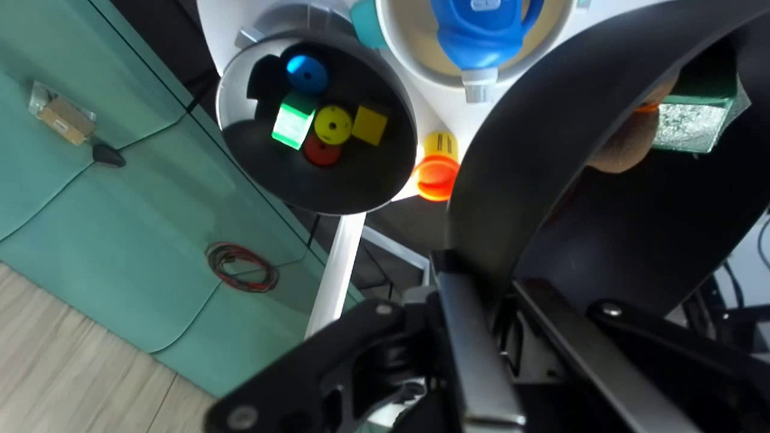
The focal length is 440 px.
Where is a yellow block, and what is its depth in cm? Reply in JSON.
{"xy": [370, 125], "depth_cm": 40.7}
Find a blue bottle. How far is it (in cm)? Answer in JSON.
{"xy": [481, 30], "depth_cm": 26.8}
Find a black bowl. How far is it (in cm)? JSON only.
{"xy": [529, 151], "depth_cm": 12.2}
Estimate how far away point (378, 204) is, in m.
0.402
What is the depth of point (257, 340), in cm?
226.1
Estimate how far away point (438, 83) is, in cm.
31.5
